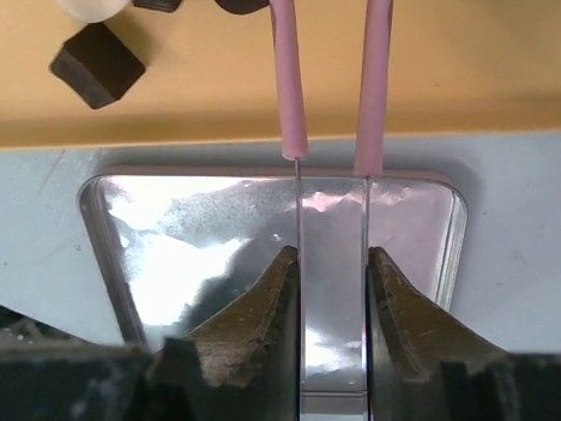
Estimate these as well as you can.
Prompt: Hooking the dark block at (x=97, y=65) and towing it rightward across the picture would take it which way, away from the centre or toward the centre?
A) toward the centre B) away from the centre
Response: A

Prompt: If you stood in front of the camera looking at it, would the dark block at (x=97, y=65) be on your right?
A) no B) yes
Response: B

